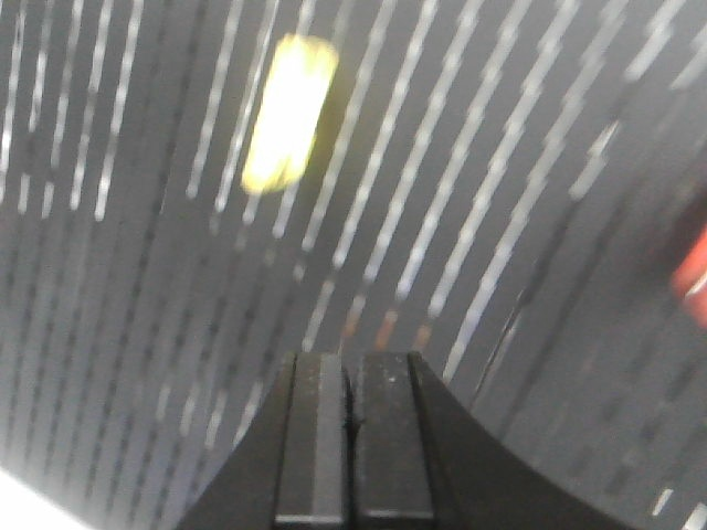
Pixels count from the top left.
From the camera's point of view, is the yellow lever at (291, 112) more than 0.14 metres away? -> yes
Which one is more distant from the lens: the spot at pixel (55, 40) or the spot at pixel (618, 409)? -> the spot at pixel (55, 40)
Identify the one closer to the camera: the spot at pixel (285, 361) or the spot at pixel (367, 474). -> the spot at pixel (367, 474)
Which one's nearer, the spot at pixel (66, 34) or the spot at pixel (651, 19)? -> the spot at pixel (651, 19)
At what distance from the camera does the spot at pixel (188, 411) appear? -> approximately 0.304 metres
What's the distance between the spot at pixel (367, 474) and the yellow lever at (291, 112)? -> approximately 0.161 metres
